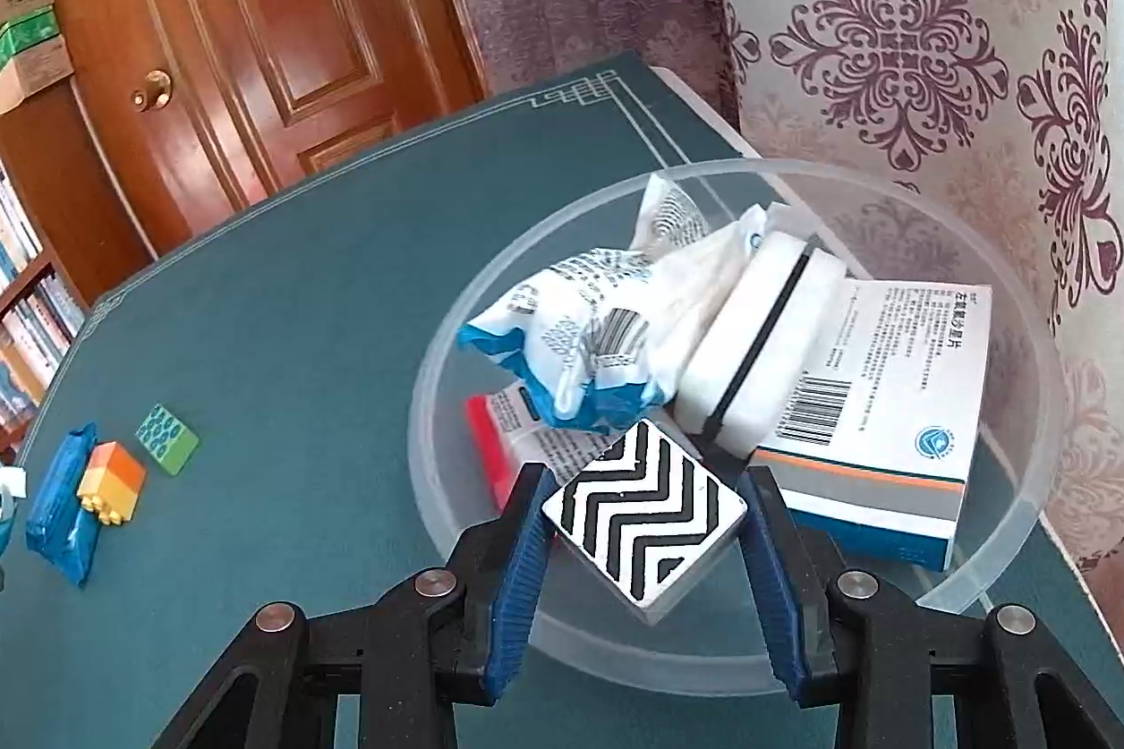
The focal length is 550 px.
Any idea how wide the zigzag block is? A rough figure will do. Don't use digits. twenty-nine millimetres
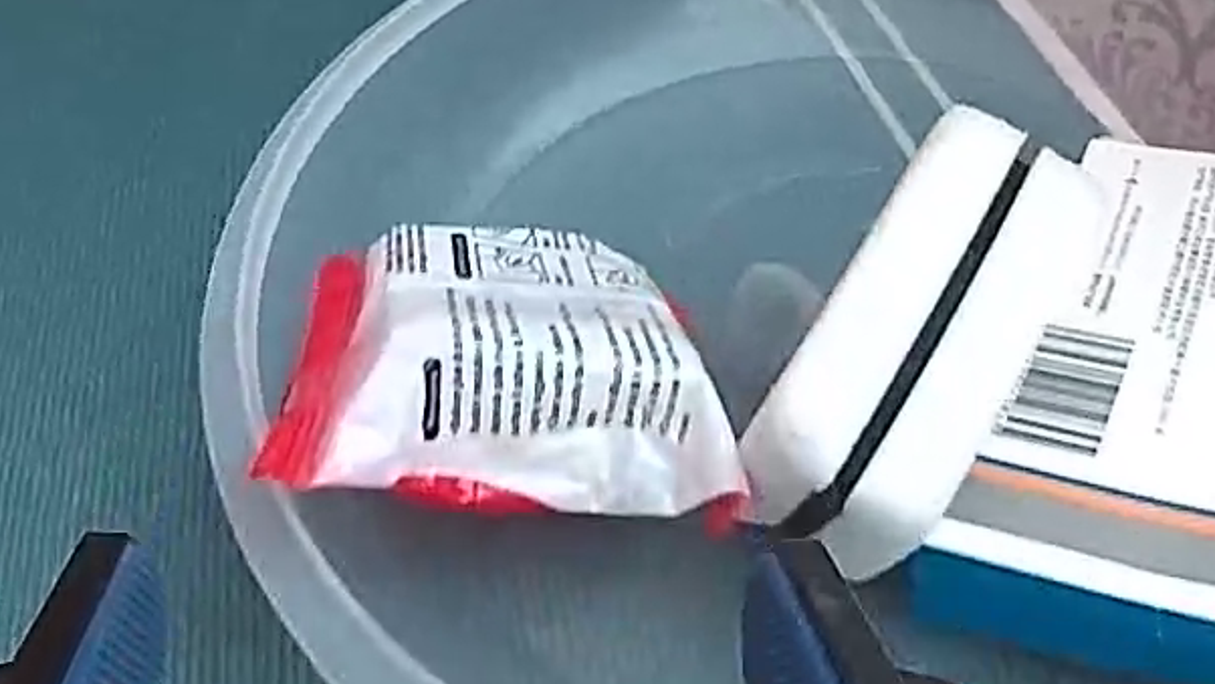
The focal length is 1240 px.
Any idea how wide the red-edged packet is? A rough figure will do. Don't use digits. sixty millimetres
